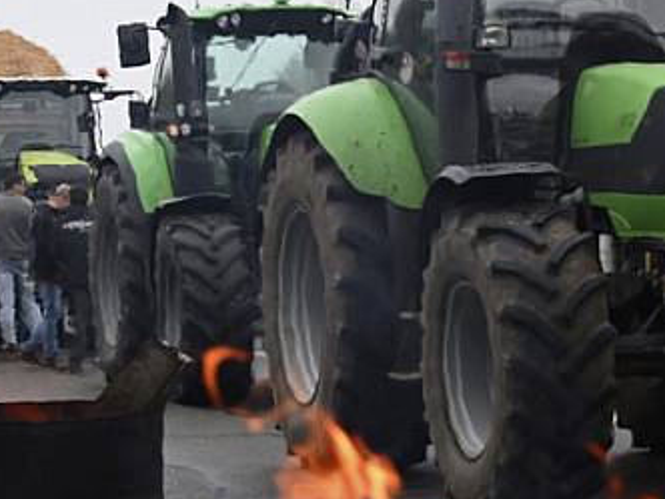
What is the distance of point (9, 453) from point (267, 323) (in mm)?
7154

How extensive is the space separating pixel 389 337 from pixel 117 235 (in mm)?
6245

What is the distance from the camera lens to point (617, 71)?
923 cm

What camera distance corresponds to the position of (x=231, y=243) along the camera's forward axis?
13870 mm

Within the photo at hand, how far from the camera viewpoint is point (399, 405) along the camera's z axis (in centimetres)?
1016

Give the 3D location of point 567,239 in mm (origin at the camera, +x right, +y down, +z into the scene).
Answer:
(908, -40, 8299)

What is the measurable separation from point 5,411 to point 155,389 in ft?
1.31

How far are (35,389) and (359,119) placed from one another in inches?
304

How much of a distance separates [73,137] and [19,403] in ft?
81.4

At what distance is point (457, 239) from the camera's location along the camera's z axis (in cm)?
864

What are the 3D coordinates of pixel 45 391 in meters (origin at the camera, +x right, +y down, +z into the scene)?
(-2.24, 1.11, 16.95)

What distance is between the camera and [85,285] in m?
20.0

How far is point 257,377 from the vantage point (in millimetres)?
16987

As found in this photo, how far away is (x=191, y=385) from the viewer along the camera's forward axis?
48.1 ft

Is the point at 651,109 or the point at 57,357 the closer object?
the point at 651,109

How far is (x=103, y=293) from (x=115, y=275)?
0.65ft

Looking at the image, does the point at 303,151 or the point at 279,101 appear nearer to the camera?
the point at 303,151

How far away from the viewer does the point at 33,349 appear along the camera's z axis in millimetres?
20971

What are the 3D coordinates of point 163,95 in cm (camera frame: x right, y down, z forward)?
(-121, -110, 1563)

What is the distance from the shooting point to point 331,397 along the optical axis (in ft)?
32.6

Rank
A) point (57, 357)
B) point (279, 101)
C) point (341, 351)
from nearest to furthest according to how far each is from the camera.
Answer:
point (341, 351) → point (279, 101) → point (57, 357)

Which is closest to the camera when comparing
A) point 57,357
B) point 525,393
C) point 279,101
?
point 525,393

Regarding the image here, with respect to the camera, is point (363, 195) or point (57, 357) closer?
point (363, 195)
